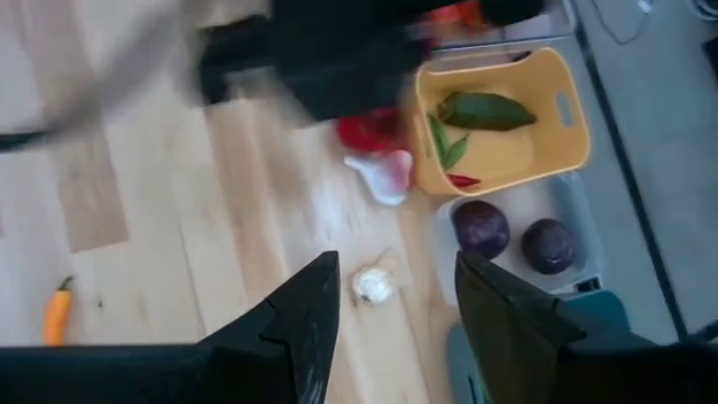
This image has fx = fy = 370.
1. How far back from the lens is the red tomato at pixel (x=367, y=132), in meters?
0.368
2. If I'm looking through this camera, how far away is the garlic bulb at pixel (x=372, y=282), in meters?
0.366
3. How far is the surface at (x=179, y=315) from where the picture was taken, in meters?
0.343
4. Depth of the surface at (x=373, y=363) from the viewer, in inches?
15.4
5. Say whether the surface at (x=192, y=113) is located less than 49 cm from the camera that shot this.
yes
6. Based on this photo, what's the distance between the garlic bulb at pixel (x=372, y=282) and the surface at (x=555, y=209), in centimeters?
26.9
